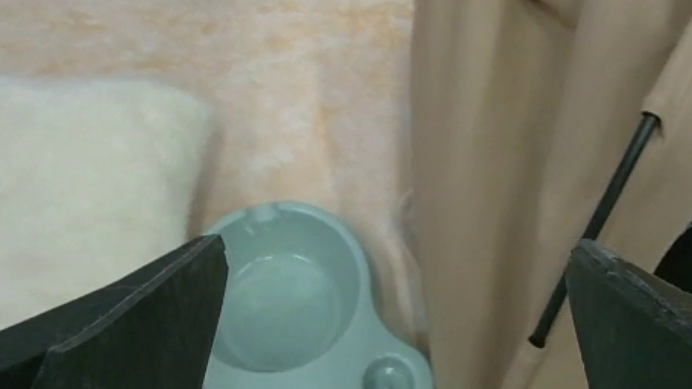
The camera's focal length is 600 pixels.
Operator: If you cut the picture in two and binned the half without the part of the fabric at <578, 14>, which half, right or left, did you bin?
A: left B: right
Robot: A
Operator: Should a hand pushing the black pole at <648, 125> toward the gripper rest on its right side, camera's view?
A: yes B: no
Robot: A
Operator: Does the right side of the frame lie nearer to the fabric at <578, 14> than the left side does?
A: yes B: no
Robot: A
